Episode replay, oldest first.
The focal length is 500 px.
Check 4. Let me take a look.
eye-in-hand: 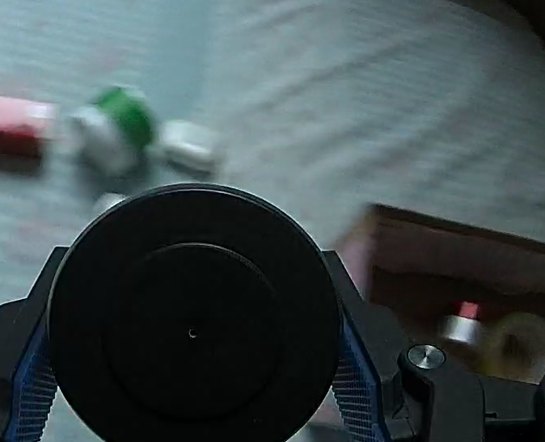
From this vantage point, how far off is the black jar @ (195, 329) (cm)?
9.0 cm
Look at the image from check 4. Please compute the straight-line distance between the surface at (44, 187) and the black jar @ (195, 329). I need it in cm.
39.8 cm
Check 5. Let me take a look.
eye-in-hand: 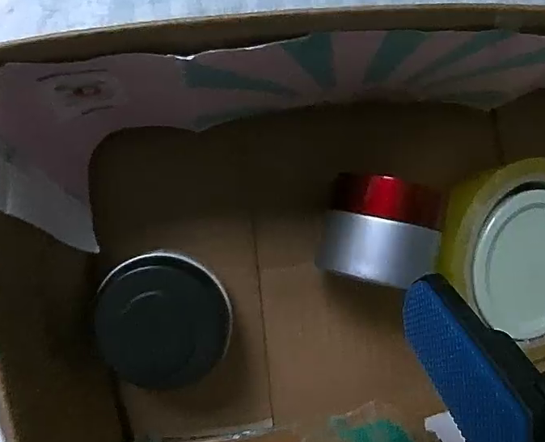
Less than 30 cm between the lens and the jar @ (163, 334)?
yes
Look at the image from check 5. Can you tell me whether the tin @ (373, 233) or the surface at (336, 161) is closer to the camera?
the tin @ (373, 233)
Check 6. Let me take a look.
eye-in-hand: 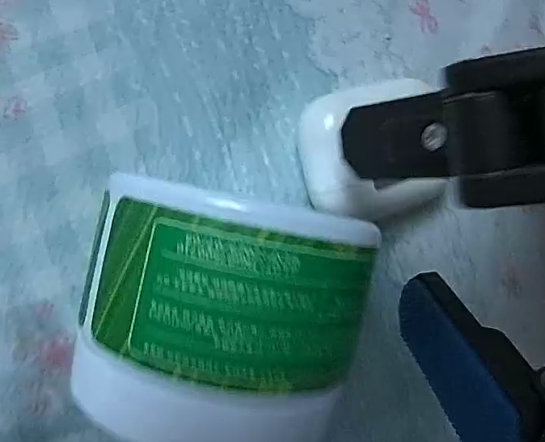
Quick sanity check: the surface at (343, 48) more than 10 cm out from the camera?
yes
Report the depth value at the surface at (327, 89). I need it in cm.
17.8 cm
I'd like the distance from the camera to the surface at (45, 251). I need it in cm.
14.4 cm
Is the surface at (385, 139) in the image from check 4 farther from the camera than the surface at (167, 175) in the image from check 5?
yes
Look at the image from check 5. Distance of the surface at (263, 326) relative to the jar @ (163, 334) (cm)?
5.2 cm
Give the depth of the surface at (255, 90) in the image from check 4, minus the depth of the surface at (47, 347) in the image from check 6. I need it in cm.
42.1 cm
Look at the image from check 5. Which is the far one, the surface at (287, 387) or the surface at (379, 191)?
the surface at (287, 387)
